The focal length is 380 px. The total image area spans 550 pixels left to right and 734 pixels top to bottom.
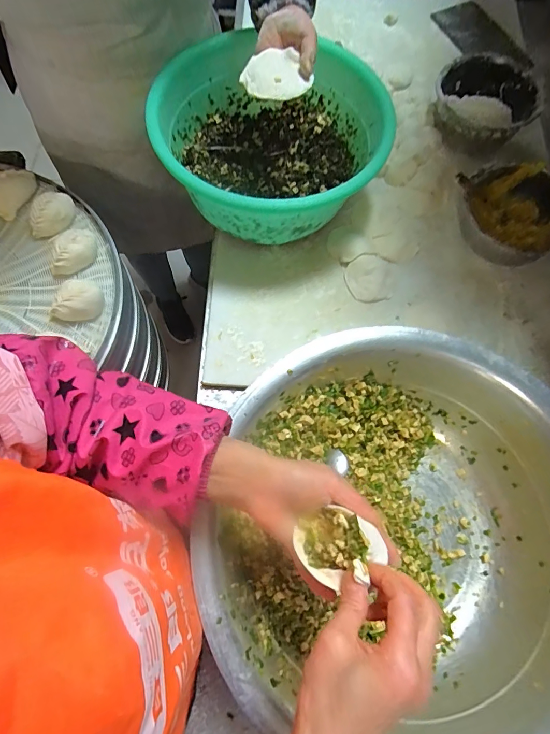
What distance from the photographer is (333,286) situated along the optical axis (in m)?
0.665

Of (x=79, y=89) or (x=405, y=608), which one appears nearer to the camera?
(x=405, y=608)

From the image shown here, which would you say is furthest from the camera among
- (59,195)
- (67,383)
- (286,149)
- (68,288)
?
(286,149)

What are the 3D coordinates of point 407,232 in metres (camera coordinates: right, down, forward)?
(0.235, -0.238, 0.700)

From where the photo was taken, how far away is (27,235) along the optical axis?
63.7cm

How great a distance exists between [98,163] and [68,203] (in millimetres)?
154

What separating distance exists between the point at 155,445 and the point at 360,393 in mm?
328

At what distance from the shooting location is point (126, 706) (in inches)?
7.06

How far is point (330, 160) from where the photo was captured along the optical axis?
70.3cm

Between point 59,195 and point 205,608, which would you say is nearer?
point 205,608

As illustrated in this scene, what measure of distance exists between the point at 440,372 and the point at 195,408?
0.345m

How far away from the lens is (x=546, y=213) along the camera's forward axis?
2.218ft

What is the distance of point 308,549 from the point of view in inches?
12.82

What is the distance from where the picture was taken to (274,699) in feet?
1.199

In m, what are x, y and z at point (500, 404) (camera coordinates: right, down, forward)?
(0.293, 0.051, 0.508)

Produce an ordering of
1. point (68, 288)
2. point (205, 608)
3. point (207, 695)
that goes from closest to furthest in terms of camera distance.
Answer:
point (205, 608), point (207, 695), point (68, 288)

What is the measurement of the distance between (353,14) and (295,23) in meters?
0.496

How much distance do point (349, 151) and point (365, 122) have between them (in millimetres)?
51

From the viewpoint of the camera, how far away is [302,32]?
1.669ft

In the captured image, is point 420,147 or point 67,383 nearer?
point 67,383

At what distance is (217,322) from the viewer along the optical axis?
0.637 meters

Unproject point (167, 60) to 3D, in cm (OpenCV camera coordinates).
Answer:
(-17.0, -47.6, 60.5)

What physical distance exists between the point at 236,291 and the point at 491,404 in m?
0.422
